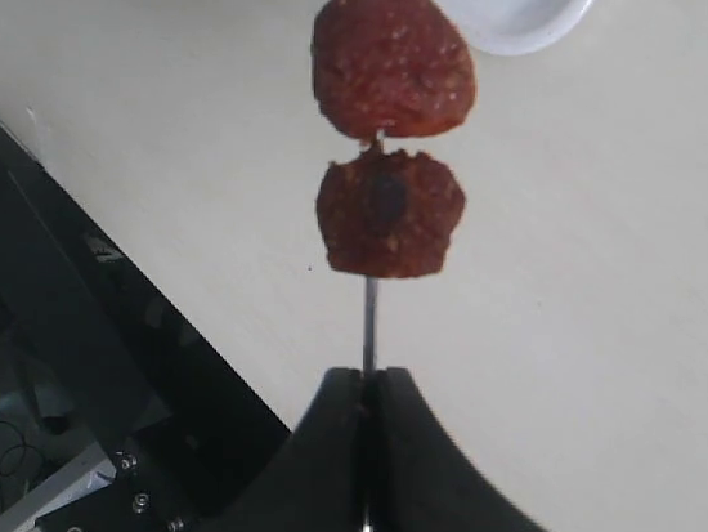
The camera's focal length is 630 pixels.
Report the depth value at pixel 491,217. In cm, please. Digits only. 25.1
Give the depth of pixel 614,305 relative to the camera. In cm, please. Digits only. 22.6
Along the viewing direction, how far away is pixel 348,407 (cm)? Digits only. 9.9
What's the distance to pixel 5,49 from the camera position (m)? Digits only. 0.486
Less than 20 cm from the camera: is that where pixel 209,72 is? nope
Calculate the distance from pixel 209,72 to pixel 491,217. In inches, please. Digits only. 7.2
